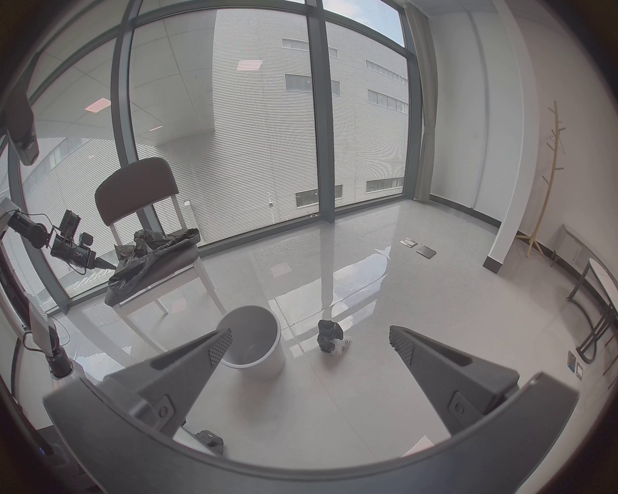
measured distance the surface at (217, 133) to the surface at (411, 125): 7.5 feet
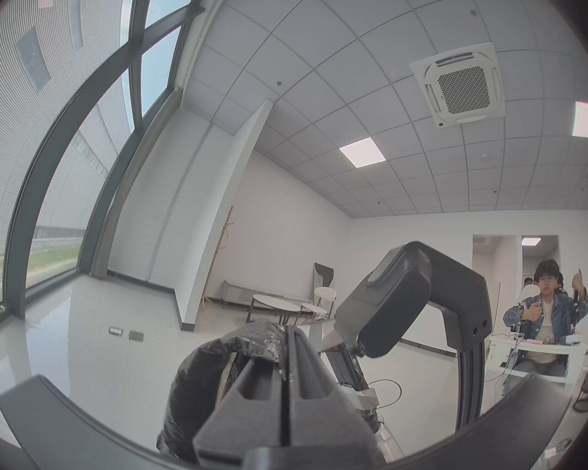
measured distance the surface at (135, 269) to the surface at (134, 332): 4.8 feet
